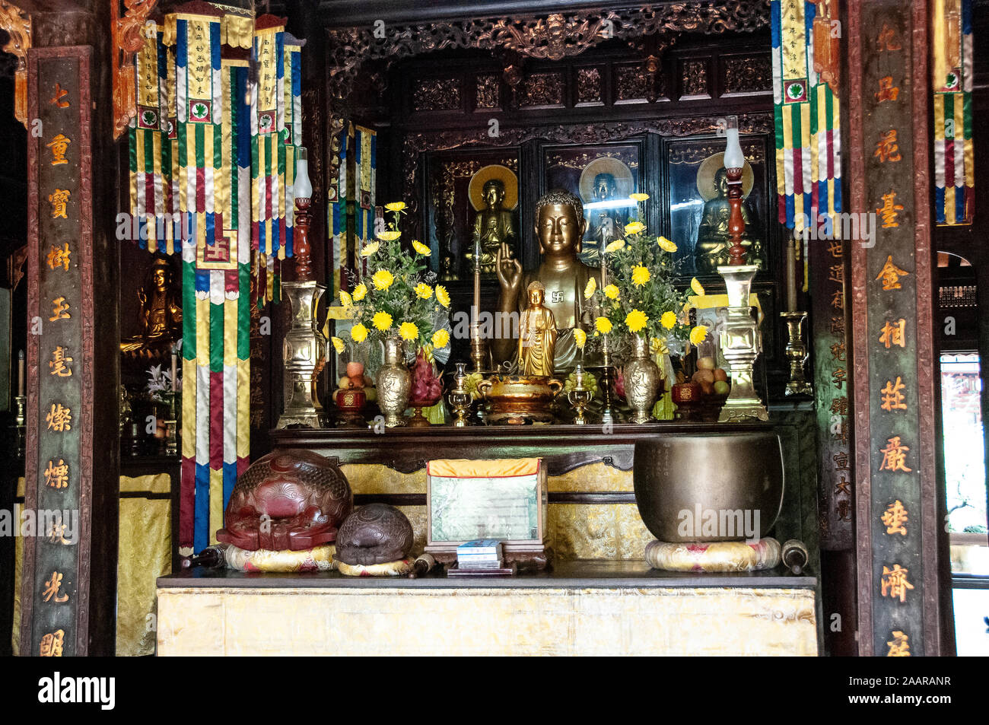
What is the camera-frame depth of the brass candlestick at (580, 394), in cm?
451.2
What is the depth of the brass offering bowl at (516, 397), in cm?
436.7
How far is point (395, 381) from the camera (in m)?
4.449
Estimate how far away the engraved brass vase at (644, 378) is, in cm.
428.5
